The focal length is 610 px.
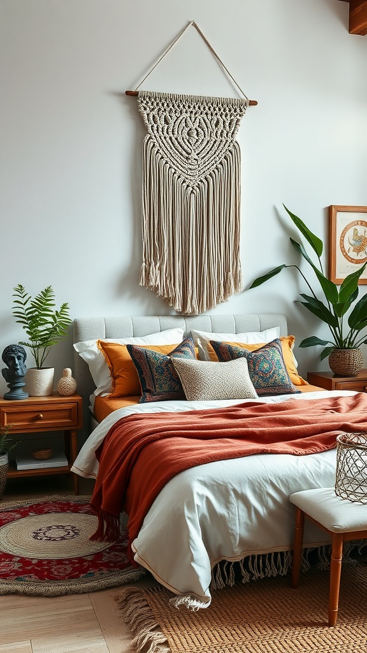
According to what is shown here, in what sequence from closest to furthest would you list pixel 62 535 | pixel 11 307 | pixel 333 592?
pixel 333 592
pixel 62 535
pixel 11 307

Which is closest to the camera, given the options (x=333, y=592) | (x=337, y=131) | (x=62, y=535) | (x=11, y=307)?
(x=333, y=592)

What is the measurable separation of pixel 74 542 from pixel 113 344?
1.29 m

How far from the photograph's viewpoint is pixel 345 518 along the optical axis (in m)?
2.15

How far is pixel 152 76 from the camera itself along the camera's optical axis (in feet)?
13.9

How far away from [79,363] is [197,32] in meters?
2.47

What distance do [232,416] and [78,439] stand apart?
150cm

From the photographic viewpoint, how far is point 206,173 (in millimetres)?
4348

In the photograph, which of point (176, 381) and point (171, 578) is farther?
point (176, 381)

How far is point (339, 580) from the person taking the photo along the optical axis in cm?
215

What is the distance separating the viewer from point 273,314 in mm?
4578

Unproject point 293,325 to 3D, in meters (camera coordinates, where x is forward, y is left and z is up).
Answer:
(4.74, -0.85, 0.01)

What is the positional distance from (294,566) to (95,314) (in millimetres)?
2287

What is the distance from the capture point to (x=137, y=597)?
96.0 inches

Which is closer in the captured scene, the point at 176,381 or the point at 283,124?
the point at 176,381

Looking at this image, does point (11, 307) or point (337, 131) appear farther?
point (337, 131)

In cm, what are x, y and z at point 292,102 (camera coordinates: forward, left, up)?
(461, -82, 169)

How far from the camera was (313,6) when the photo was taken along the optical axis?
463 centimetres

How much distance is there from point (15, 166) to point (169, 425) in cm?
215

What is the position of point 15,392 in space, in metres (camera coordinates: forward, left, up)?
(3.73, 1.02, -0.40)

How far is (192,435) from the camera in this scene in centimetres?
268

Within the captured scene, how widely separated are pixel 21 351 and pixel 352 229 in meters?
2.72

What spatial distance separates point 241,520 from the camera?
7.58 ft
